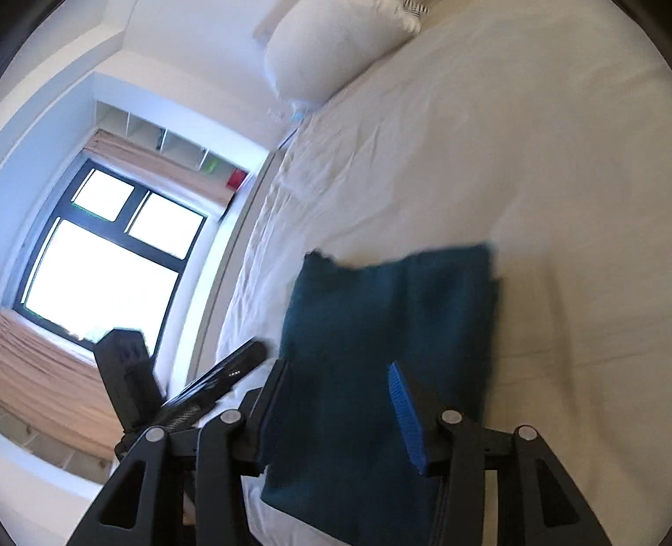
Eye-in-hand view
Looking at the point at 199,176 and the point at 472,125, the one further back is the point at 199,176.
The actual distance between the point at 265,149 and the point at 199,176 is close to 749 mm.
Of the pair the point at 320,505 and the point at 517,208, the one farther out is the point at 517,208.
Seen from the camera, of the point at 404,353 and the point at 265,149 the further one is the point at 265,149.
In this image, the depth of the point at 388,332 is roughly 208 mm.
